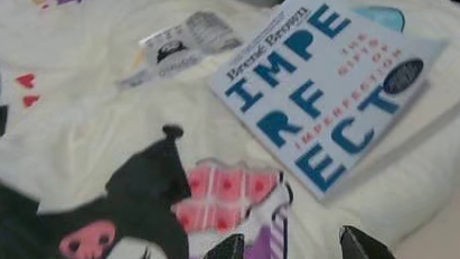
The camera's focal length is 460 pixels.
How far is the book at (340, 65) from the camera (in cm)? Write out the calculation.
Real span ≈ 14.8 cm
Edges: (265, 145), (382, 22)
Apparent span = √((382 − 265)² + (145 − 22)²) = 170 px
Depth = focal length × real span ÷ apparent span = 460 × 14.8 ÷ 170 = 40.0 cm
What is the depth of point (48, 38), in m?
0.627
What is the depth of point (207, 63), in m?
0.468
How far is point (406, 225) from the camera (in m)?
0.363
